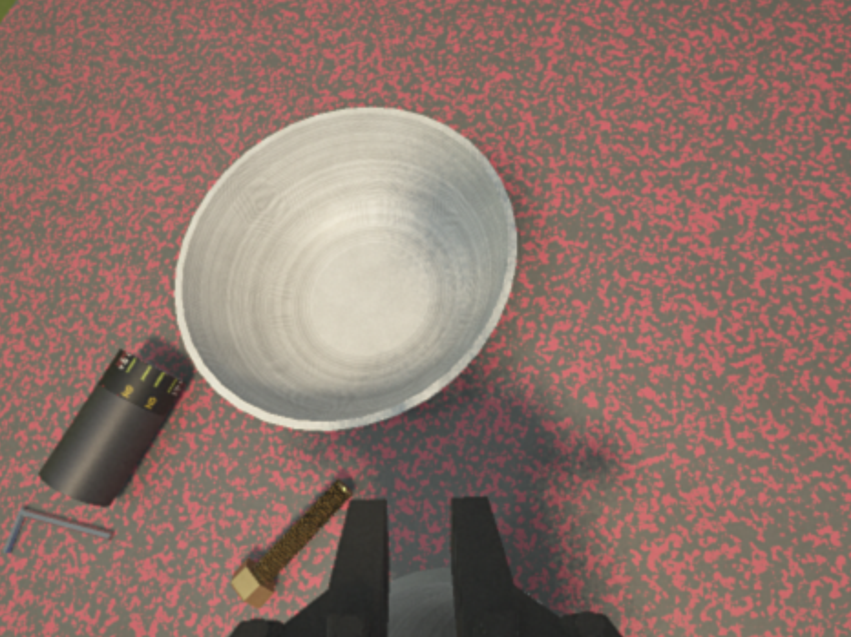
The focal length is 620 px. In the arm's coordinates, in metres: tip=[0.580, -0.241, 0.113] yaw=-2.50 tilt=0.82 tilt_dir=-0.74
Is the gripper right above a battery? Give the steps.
Battery: pixel (112, 429)
Going straight down, the gripper lands at: (477, 542)
Offset right in the picture: about -0.148 m
Offset up in the picture: about 0.047 m
Picture right, in the arm's axes = (cos(yaw), sin(yaw)) = (cos(-2.50), sin(-2.50)) = (-0.801, -0.598)
Picture up, in the arm's axes = (-sin(yaw), cos(yaw)) = (0.598, -0.801)
Move = offset right * picture right + offset up * picture up = -0.148 * (-0.801, -0.598) + 0.047 * (0.598, -0.801) = (0.147, 0.051) m
Target = tip + move = (0.580, -0.241) + (0.147, 0.051) = (0.727, -0.190) m
Length of the move = sqrt(0.147^2 + 0.051^2) = 0.156 m
Lined up (within 0.02 m)? 0.156 >= 0.02, so no
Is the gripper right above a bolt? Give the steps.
Bolt: pixel (287, 548)
Going straight down, the gripper lands at: (477, 542)
Offset right in the picture: about -0.074 m
Offset up in the picture: about -0.001 m
Picture right, in the arm's axes = (cos(yaw), sin(yaw)) = (cos(-2.50), sin(-2.50)) = (-0.801, -0.598)
Picture up, in the arm's axes = (-sin(yaw), cos(yaw)) = (0.598, -0.801)
Move = offset right * picture right + offset up * picture up = -0.074 * (-0.801, -0.598) + (-0.001) * (0.598, -0.801) = (0.059, 0.045) m
Target = tip + move = (0.580, -0.241) + (0.059, 0.045) = (0.639, -0.196) m
Length of the move = sqrt(0.059^2 + 0.045^2) = 0.074 m
Lined up (within 0.02 m)? 0.074 >= 0.02, so no
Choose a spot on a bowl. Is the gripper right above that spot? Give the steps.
Bowl: pixel (346, 269)
Going straight down, the gripper lands at: (477, 542)
Offset right in the picture: about -0.056 m
Offset up in the picture: about 0.123 m
Picture right, in the arm's axes = (cos(yaw), sin(yaw)) = (cos(-2.50), sin(-2.50)) = (-0.801, -0.598)
Picture up, in the arm's axes = (-sin(yaw), cos(yaw)) = (0.598, -0.801)
Move = offset right * picture right + offset up * picture up = -0.056 * (-0.801, -0.598) + 0.123 * (0.598, -0.801) = (0.118, -0.065) m
Target = tip + move = (0.580, -0.241) + (0.118, -0.065) = (0.698, -0.306) m
Length of the move = sqrt(0.118^2 + (-0.065)^2) = 0.135 m
Lined up (within 0.02 m)? 0.135 >= 0.02, so no
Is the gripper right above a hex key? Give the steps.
Hex key: pixel (53, 522)
Going straight down, the gripper lands at: (477, 542)
Offset right in the picture: about -0.190 m
Offset up in the picture: about 0.012 m
Picture right, in the arm's axes = (cos(yaw), sin(yaw)) = (cos(-2.50), sin(-2.50)) = (-0.801, -0.598)
Picture up, in the arm's axes = (-sin(yaw), cos(yaw)) = (0.598, -0.801)
Move = offset right * picture right + offset up * picture up = -0.190 * (-0.801, -0.598) + 0.012 * (0.598, -0.801) = (0.159, 0.104) m
Target = tip + move = (0.580, -0.241) + (0.159, 0.104) = (0.739, -0.137) m
Length of the move = sqrt(0.159^2 + 0.104^2) = 0.190 m
Lined up (within 0.02 m)? 0.190 >= 0.02, so no
